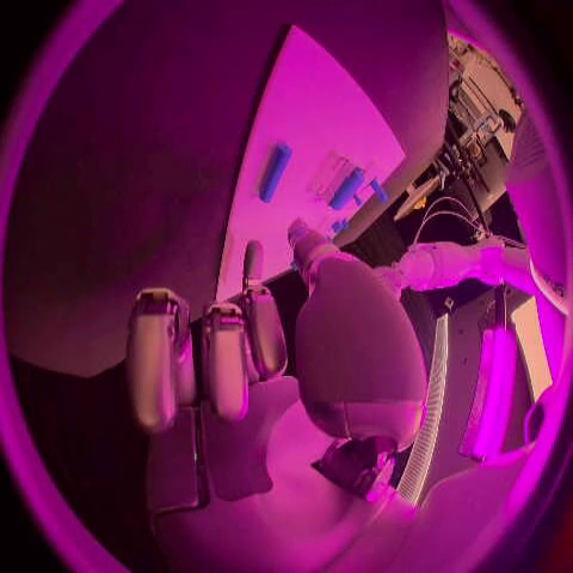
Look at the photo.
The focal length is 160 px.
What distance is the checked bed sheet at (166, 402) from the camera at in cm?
Can't see any checked bed sheet.

I want the one farther from the camera, pixel (282, 266) or the bar at (276, 170).
Pixel (282, 266).

